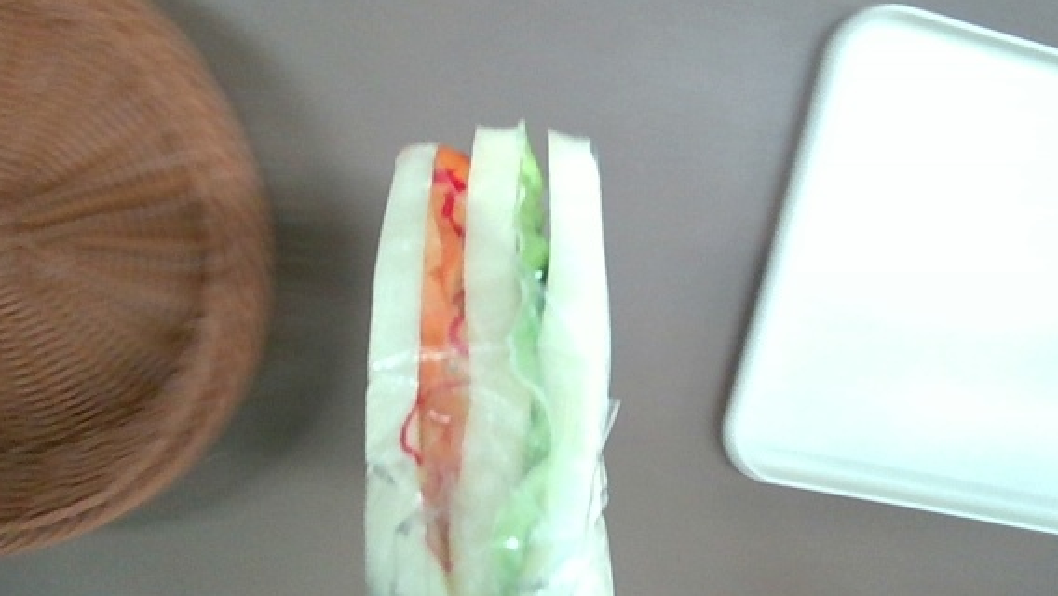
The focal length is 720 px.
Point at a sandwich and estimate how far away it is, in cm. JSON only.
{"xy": [487, 399], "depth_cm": 11.8}
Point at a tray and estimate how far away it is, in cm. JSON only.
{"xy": [978, 287], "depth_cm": 41.0}
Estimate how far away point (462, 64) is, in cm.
36.5
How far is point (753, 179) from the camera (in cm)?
38.8
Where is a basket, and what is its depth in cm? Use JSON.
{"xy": [103, 360], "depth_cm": 35.6}
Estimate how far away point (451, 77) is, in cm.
36.6
